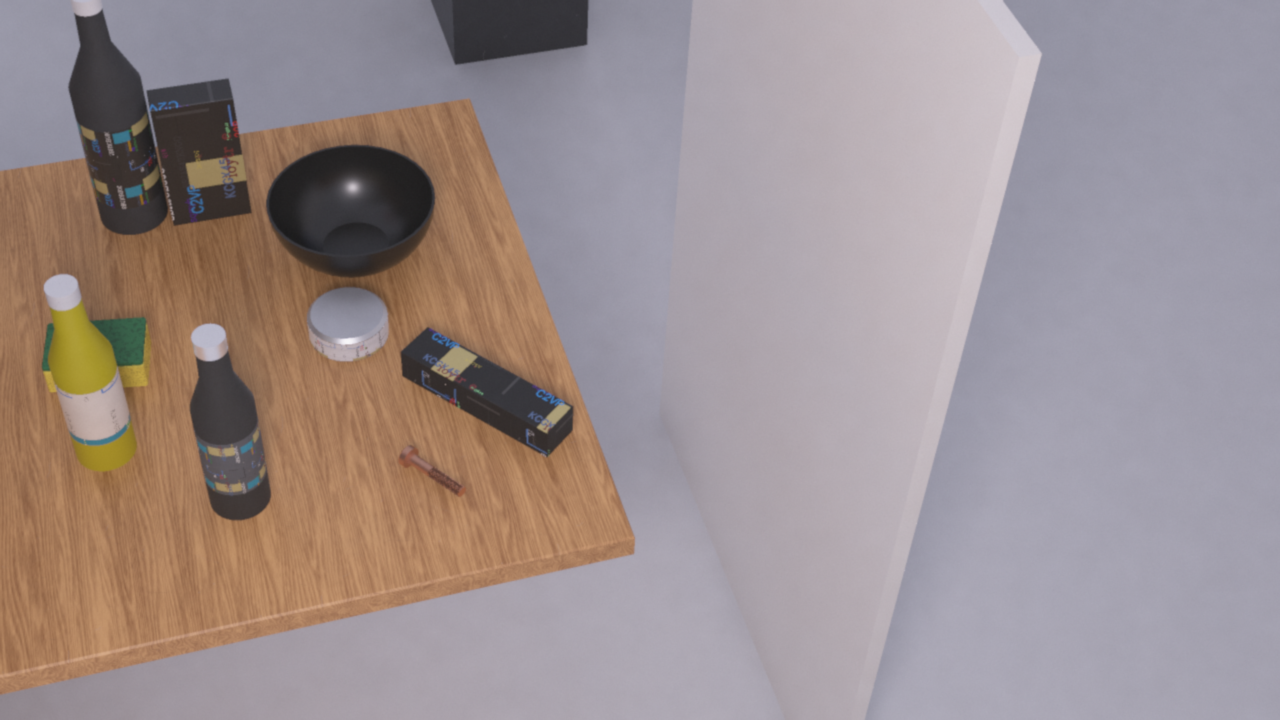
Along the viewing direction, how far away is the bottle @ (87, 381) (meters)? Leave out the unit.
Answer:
1.63
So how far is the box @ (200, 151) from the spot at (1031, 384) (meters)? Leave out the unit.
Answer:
1.47
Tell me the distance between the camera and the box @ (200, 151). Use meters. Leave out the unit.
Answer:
1.91
